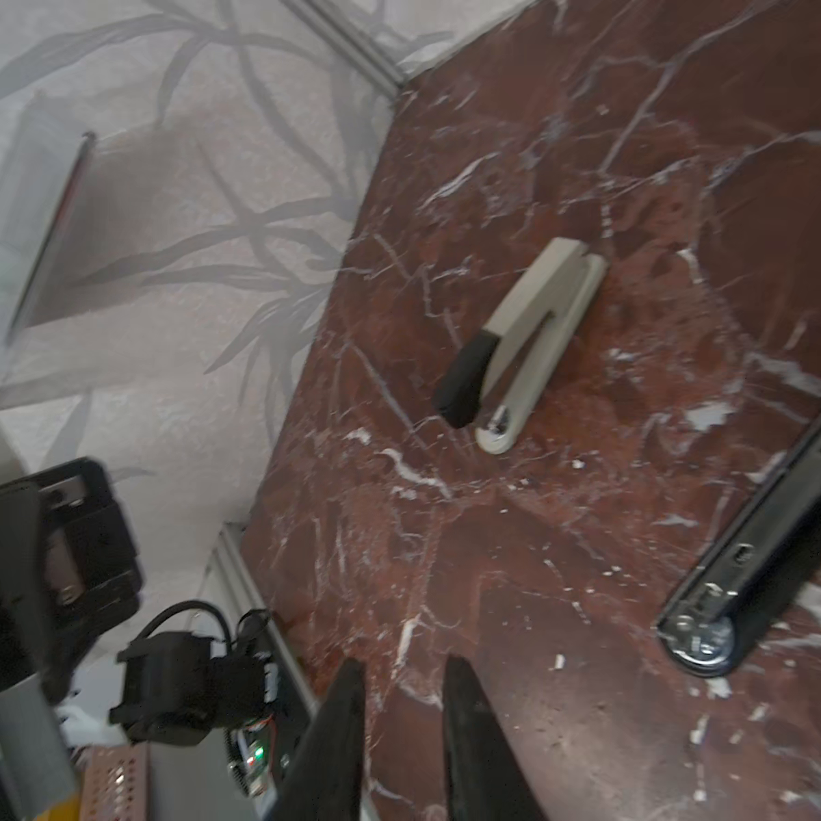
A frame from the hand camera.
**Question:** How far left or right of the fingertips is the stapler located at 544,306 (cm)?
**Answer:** 10.6 cm right

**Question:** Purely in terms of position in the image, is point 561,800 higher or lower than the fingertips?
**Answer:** Lower

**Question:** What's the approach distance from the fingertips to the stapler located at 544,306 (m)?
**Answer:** About 0.255 m

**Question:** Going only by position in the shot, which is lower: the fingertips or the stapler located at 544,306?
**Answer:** The fingertips

